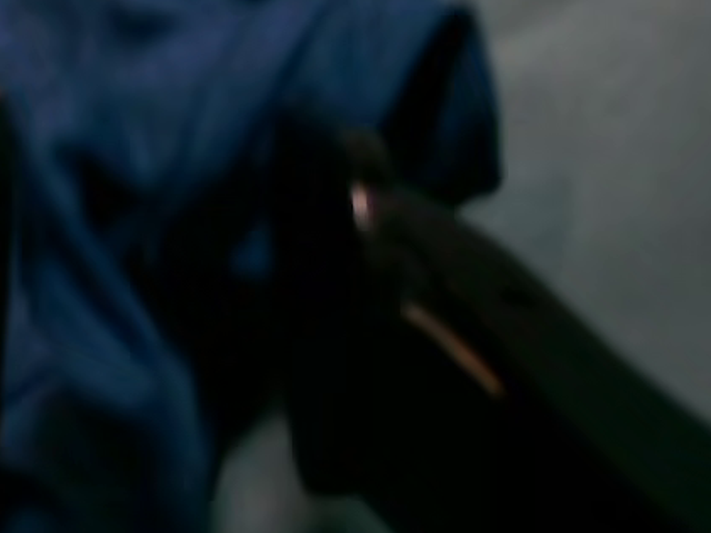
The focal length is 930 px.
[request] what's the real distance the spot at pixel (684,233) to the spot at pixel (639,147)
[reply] 1.5 cm.
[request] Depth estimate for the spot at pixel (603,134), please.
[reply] 15.7 cm.
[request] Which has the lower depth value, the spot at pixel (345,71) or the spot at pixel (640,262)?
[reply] The spot at pixel (345,71).
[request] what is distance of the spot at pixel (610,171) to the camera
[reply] 15.6 cm.
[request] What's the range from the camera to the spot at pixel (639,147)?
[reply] 15.5 cm.
